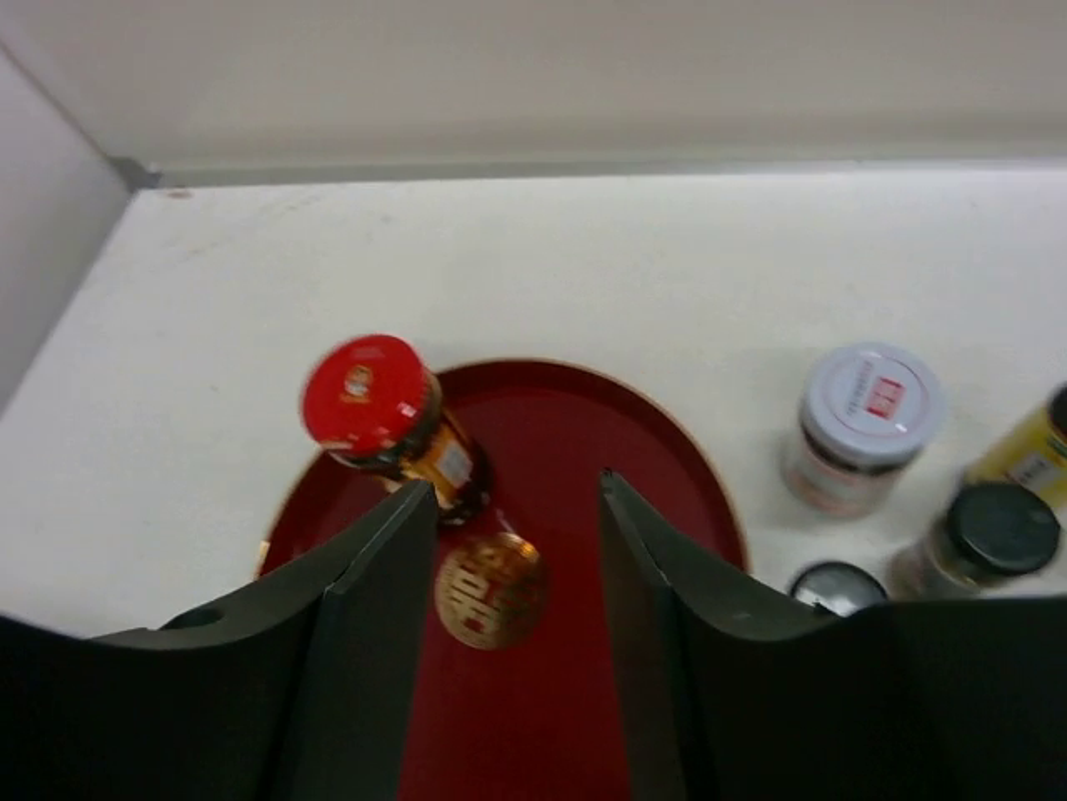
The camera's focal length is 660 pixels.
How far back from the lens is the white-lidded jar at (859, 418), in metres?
0.307
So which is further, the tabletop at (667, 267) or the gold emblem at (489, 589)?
tabletop
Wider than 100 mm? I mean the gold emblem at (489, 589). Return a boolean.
false
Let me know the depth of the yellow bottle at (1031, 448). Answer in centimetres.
29.9
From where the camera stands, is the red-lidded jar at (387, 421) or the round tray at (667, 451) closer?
red-lidded jar
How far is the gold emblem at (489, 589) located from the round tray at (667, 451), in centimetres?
14.0
